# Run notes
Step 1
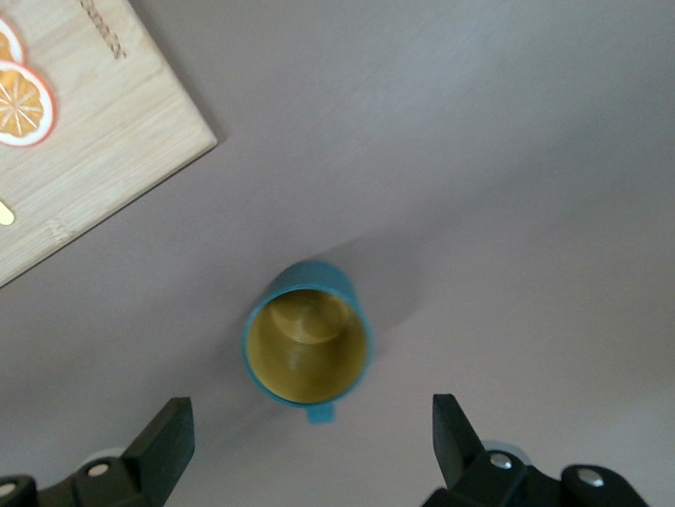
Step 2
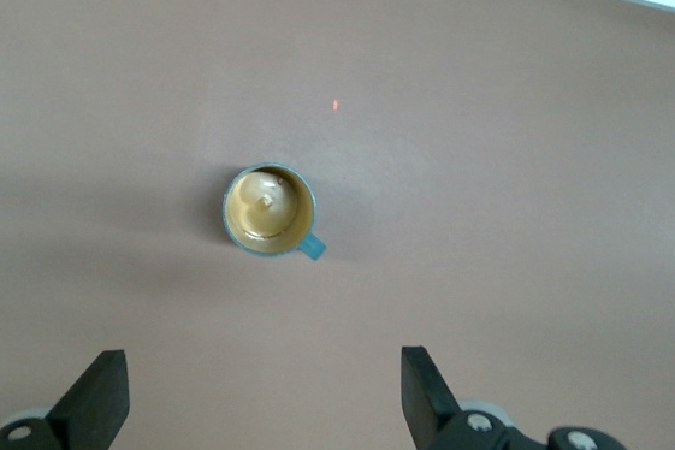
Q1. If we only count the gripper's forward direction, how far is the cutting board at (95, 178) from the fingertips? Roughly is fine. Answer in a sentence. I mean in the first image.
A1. Moving straight along its axis, the tool tip reaches the level of the cutting board at (95, 178) after 6 inches.

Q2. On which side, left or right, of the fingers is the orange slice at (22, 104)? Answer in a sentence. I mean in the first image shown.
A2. The orange slice at (22, 104) is positioned to the gripper's left.

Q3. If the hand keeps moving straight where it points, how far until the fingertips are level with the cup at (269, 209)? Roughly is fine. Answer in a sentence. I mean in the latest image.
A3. The remaining forward travel before the fingers are even with the cup at (269, 209) is 13 inches.

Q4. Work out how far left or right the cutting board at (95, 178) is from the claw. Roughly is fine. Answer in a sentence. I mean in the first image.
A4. The lateral move that lines the hand up with the cutting board at (95, 178) is 7 inches to the left.

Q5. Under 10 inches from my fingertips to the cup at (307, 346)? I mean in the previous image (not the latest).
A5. Yes.

